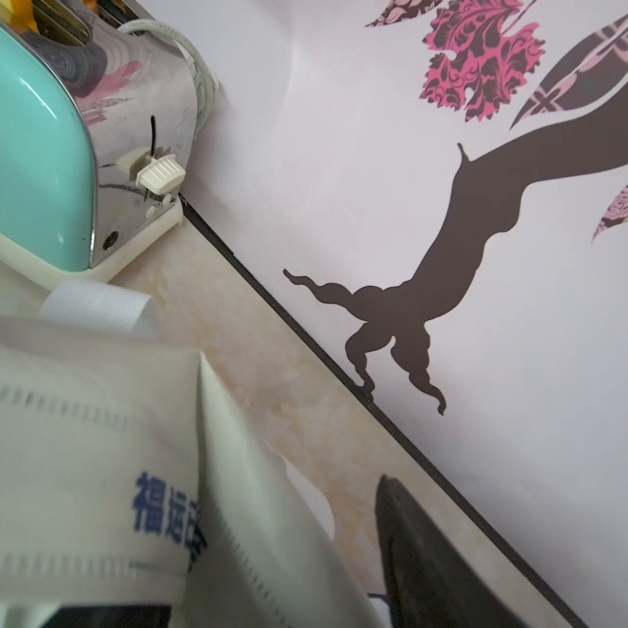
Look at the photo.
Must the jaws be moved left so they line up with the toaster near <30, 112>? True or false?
true
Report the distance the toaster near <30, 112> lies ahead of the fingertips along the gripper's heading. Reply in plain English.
The remaining forward travel before the fingers are even with the toaster near <30, 112> is 18.9cm.
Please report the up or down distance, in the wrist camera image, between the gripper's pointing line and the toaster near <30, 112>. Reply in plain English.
In the tool frame, the up-or-down offset from the tool line to the toaster near <30, 112> is 8.8cm up.
